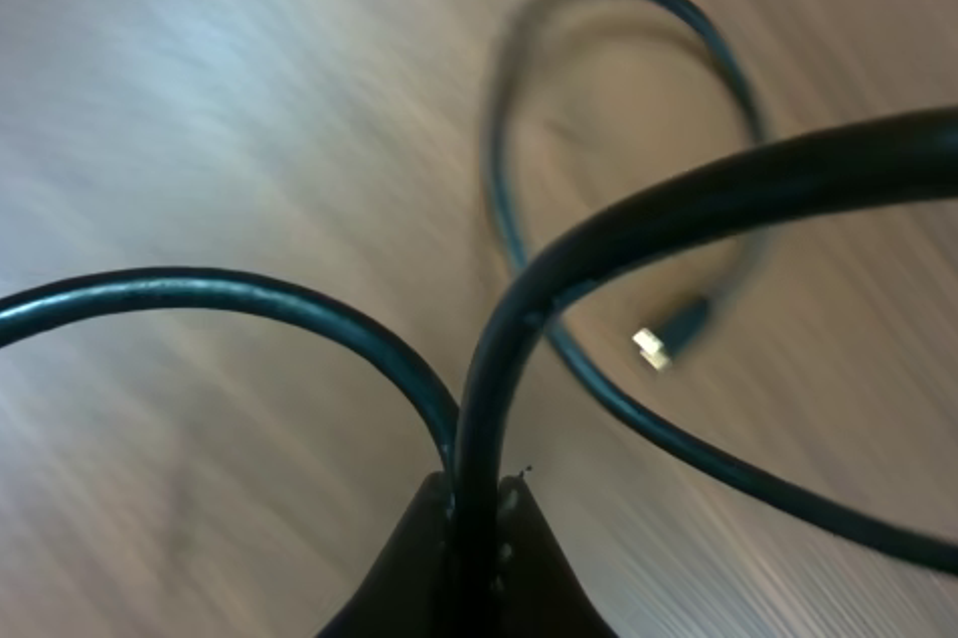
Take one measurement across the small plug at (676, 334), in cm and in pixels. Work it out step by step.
Actual span ≈ 2.7 cm
Edges: (641, 356), (709, 316)
Span in pixels = √((709 - 641)² + (356 - 316)²) = 79 px
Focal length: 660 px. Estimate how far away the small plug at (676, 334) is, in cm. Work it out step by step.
Distance = focal length · actual span / span in pixels = 660 · 2.7 / 79 = 22.6 cm
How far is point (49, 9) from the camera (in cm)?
17.5
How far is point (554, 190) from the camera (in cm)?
20.7
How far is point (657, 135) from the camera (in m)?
0.214
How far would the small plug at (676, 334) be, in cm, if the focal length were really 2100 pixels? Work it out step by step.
Distance = focal length · actual span / span in pixels = 2100 · 2.7 / 79 = 71.8 cm
